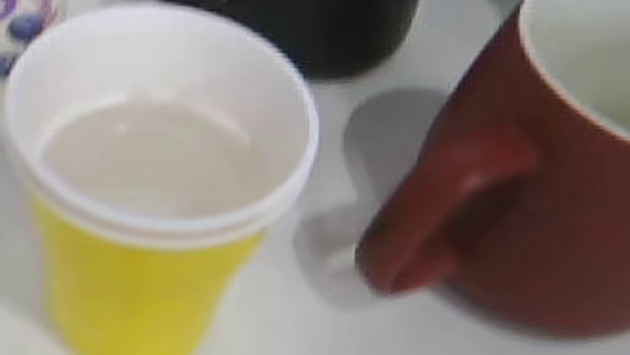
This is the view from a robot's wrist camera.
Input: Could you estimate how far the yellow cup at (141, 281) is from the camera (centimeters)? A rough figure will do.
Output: 21 centimeters
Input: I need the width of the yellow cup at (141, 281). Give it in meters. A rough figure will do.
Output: 0.06 meters
